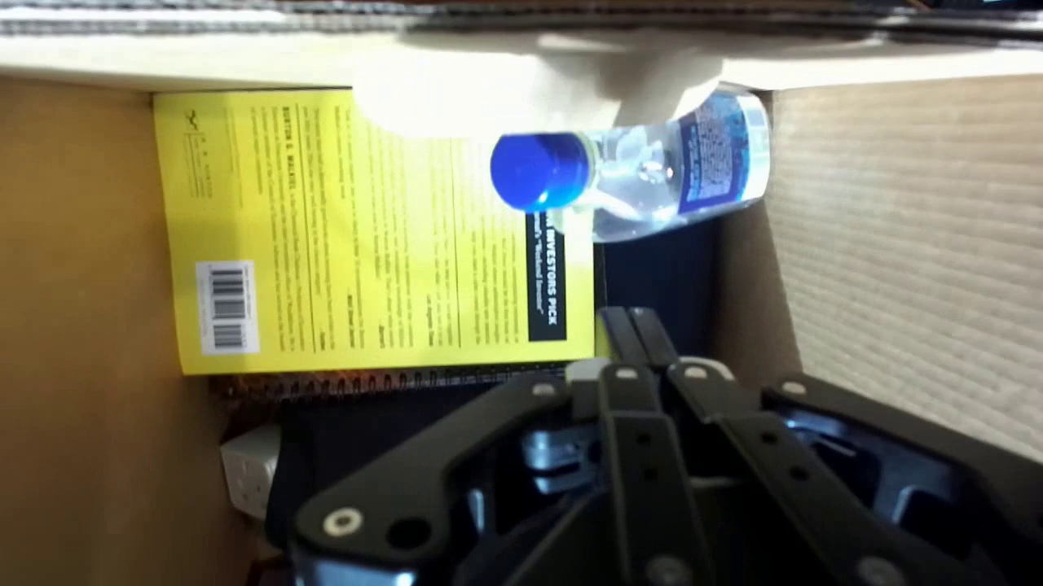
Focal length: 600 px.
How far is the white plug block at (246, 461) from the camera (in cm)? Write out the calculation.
Actual size ≈ 5.0 cm
Endpoints: (239, 511), (252, 429)
Size in pixels = √((252 − 239)² + (511 − 429)²) = 83 px
Depth = focal length × actual size ÷ size in pixels = 600 × 5.0 ÷ 83 = 36.1 cm
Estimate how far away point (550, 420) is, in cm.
11.9
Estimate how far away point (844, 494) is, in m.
0.09
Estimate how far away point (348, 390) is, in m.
0.33
